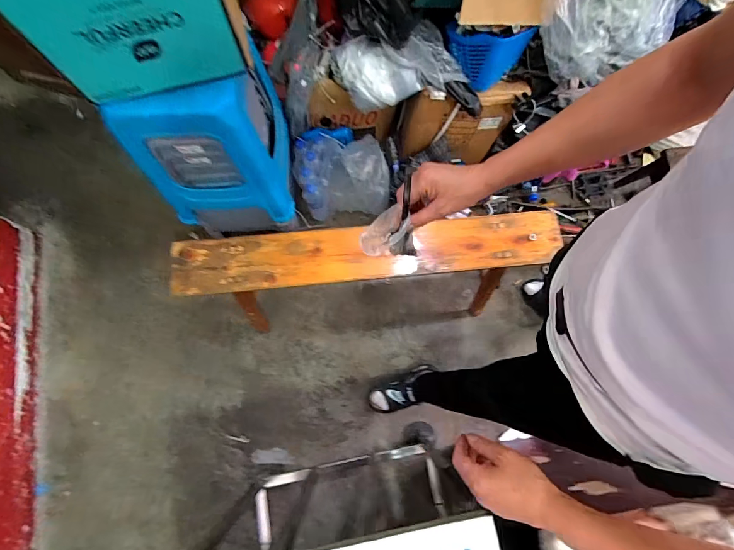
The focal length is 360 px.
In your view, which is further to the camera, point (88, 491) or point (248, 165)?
point (88, 491)

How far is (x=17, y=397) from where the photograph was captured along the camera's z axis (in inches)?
46.43

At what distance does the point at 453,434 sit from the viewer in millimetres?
1244

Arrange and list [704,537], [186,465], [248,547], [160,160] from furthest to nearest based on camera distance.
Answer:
1. [186,465]
2. [248,547]
3. [160,160]
4. [704,537]

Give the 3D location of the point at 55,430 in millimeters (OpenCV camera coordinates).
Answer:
(-1081, 539, 1239)

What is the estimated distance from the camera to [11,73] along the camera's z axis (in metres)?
1.422

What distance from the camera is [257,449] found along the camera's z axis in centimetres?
125.3

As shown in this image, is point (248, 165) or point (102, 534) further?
point (102, 534)

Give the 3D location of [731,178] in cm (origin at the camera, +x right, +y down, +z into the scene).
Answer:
(21.0, -5.6, 20.6)

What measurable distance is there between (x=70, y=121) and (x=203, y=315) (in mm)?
914

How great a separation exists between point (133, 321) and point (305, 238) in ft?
2.725

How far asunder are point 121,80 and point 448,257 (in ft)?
2.740

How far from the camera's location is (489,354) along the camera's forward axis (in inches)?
52.03

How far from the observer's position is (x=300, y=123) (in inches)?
49.32

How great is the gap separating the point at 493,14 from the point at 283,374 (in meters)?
1.268

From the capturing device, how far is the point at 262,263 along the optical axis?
988 millimetres

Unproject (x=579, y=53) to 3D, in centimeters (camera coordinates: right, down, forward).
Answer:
(60.7, -63.5, 102.1)

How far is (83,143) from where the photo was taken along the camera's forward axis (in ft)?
4.721

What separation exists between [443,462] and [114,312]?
127.6 cm

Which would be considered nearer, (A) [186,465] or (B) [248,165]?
(B) [248,165]

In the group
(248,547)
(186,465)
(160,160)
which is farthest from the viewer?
(186,465)

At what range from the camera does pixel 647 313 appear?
27.8 cm

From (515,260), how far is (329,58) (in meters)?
0.870
